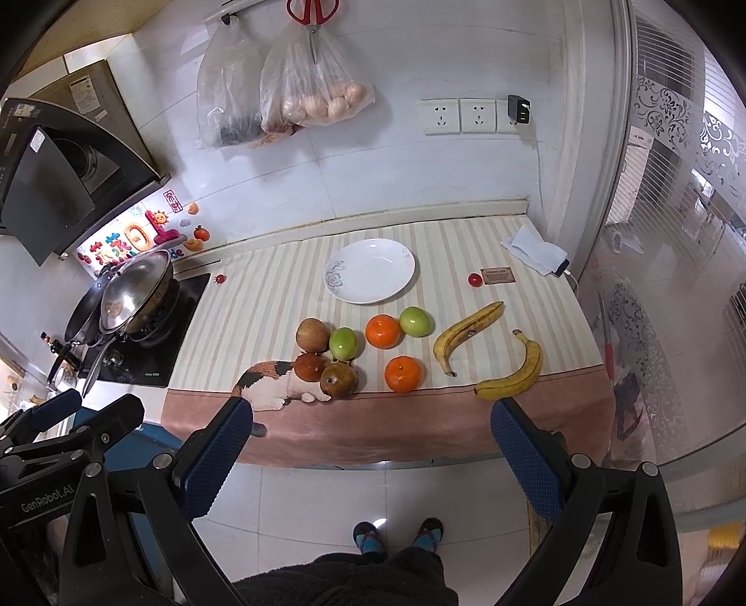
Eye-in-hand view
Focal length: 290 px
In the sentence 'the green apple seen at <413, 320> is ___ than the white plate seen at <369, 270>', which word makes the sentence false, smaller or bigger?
Bigger
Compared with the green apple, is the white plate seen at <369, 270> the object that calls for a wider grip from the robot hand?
Yes
